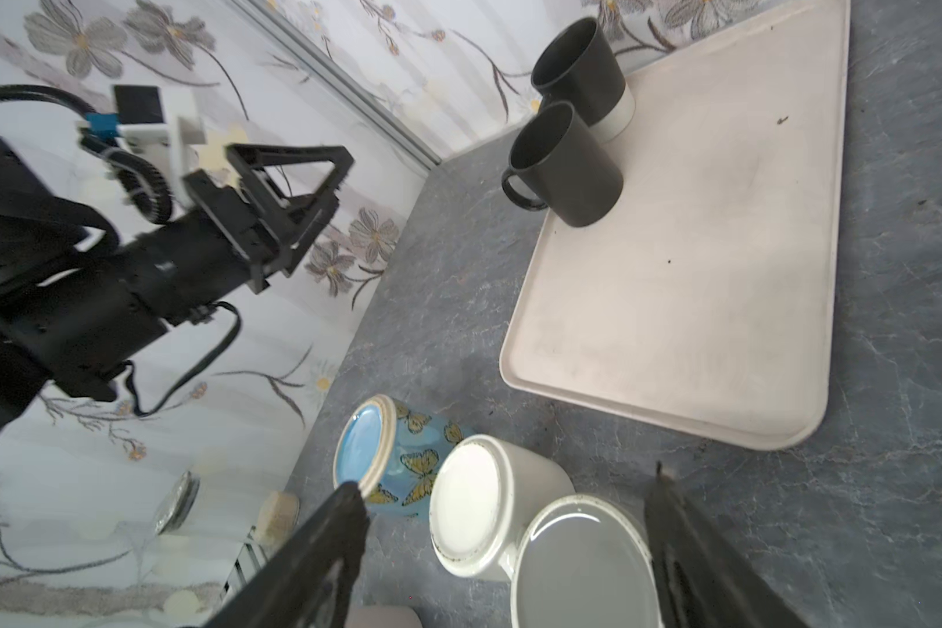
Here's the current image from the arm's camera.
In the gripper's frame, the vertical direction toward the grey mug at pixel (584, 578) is down.
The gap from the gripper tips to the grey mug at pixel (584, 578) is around 10.7 cm.
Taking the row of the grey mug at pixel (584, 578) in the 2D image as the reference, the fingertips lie above it.
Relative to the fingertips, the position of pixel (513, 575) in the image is lower.
